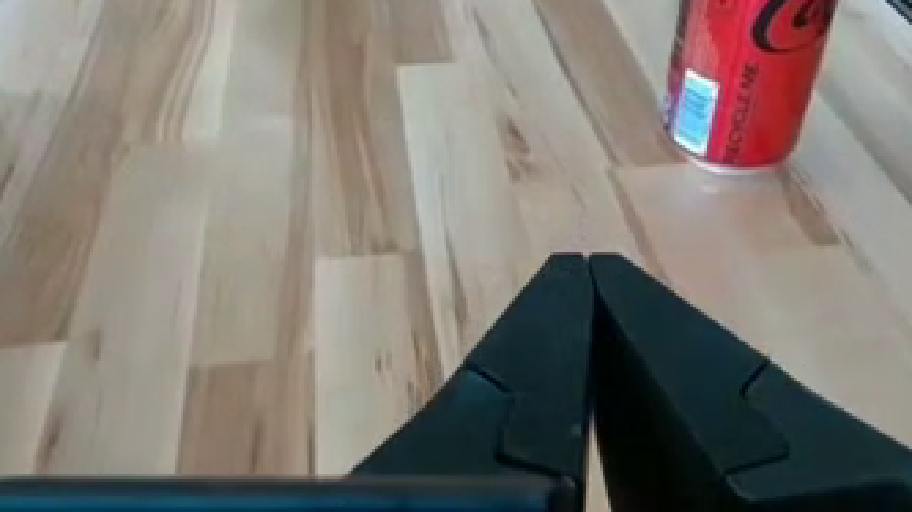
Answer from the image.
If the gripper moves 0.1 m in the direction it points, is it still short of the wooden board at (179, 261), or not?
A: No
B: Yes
B
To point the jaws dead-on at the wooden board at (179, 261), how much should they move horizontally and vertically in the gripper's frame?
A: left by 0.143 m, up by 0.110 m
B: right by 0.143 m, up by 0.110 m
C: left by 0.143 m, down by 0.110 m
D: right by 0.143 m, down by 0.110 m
C
